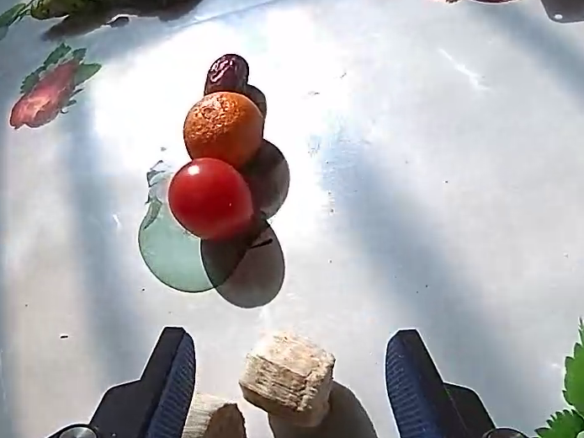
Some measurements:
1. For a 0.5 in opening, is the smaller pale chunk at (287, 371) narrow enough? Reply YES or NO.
NO
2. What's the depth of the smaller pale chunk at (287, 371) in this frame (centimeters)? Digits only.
13.0
